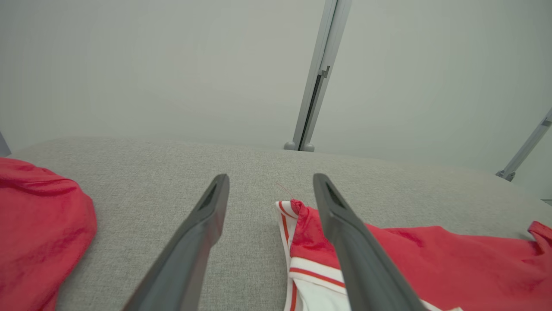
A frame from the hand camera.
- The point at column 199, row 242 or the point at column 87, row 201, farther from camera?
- the point at column 87, row 201
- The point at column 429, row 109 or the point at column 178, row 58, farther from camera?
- the point at column 429, row 109
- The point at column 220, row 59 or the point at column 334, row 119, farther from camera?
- the point at column 334, row 119
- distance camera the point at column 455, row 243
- approx. 21.1 cm
